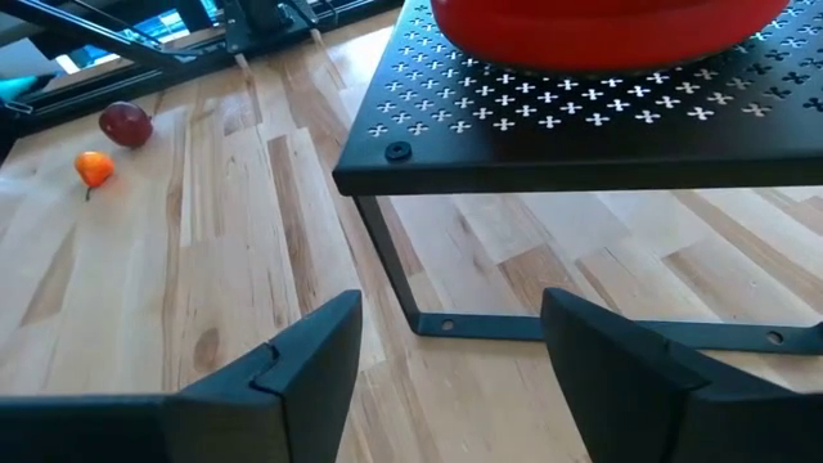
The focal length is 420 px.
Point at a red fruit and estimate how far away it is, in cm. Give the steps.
Position in the image: (126, 127)
Endpoints: (111, 139), (141, 109)
Apparent size = sqrt((141 - 111)**2 + (139 - 109)**2) = 42 px
Physical size ~ 4.5 cm
Distance = focal length * physical size / apparent size = 420 * 4.5 / 42 = 45.0 cm
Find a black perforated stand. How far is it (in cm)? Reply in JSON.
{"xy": [470, 127], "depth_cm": 15.4}
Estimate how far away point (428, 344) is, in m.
0.25
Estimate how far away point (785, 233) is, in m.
0.25
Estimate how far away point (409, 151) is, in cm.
14.9
